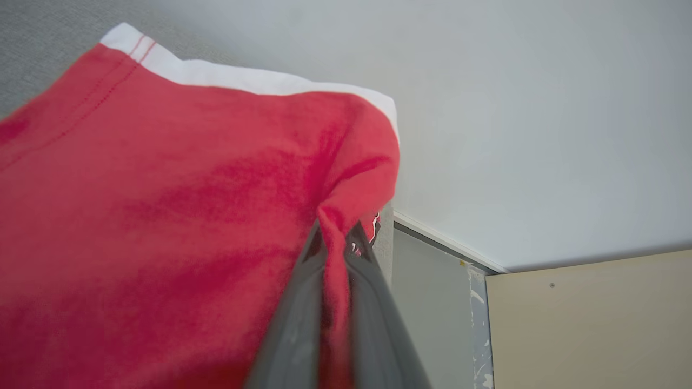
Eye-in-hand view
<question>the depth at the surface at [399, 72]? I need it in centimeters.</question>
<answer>35.6</answer>
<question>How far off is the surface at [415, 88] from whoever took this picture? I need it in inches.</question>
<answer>14.7</answer>
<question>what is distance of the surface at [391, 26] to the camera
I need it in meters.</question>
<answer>0.311</answer>
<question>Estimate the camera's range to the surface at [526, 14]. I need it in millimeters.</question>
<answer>278</answer>
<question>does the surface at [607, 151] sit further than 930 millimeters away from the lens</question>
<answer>No</answer>
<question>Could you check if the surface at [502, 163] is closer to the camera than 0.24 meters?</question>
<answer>No</answer>
